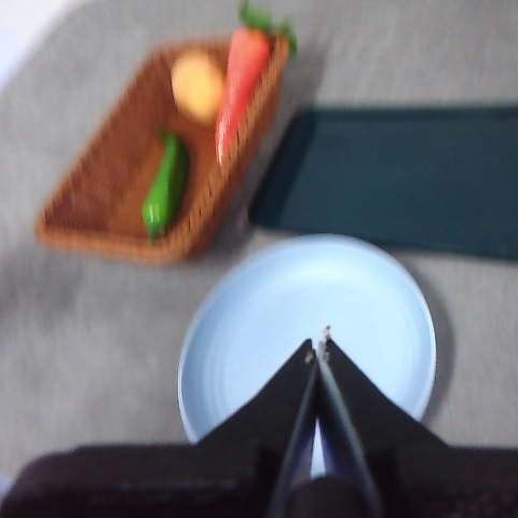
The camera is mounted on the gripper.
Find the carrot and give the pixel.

(243,76)

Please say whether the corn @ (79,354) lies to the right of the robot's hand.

I can't spot any corn.

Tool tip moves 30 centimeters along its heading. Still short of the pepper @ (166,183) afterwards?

yes

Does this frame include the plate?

yes

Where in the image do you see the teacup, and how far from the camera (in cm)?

I can't see the teacup here.

